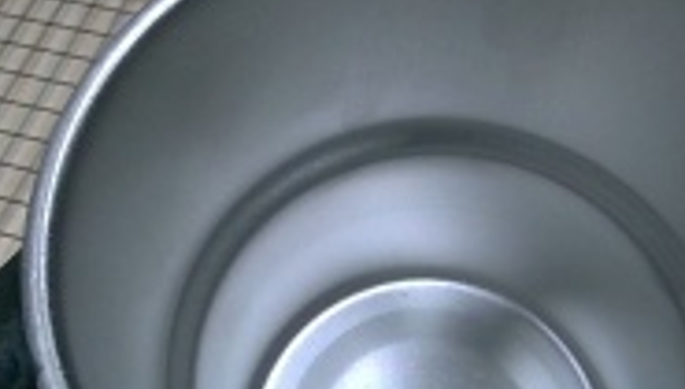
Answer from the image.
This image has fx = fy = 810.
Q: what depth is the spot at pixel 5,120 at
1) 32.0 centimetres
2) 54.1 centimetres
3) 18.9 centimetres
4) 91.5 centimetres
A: 1
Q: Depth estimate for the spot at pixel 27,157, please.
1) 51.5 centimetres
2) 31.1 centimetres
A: 2
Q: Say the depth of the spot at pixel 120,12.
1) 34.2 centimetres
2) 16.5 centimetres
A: 1
